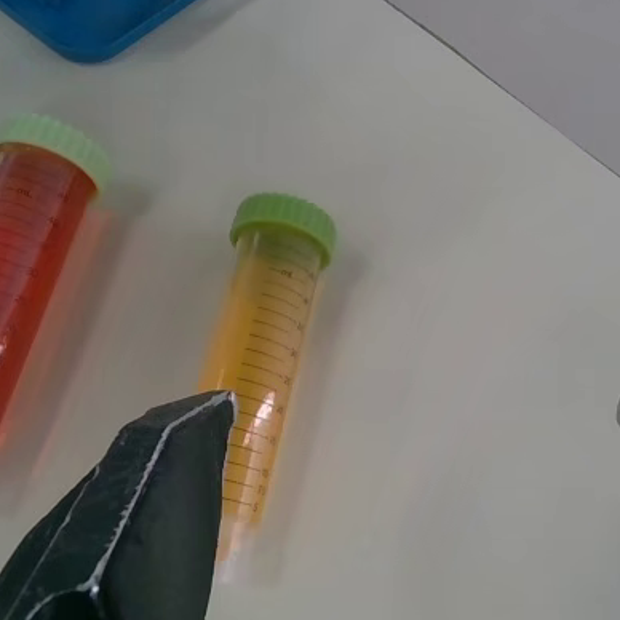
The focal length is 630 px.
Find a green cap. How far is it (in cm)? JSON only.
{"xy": [282, 211], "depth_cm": 21.1}
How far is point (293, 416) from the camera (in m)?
0.218
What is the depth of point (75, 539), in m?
0.061
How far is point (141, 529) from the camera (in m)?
0.065
